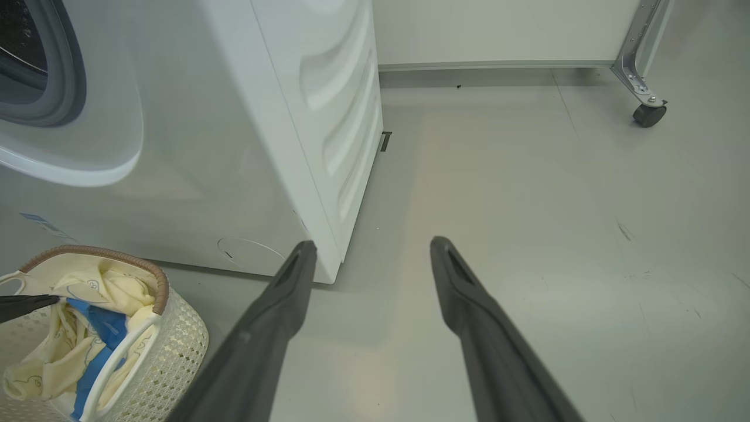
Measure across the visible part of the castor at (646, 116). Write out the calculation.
True span ≈ 6.3 cm
Edges: (632, 116), (662, 116)
Apparent span = 662 - 632 = 30 px
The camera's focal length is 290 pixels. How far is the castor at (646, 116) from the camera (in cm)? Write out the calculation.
Depth = focal length · true span / apparent span = 290 · 6.3 / 30 = 60.9 cm
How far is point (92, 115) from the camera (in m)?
0.28
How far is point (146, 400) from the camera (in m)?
0.32
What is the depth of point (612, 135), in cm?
65.1
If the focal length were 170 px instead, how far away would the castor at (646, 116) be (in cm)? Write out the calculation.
Depth = focal length · true span / apparent span = 170 · 6.3 / 30 = 35.7 cm
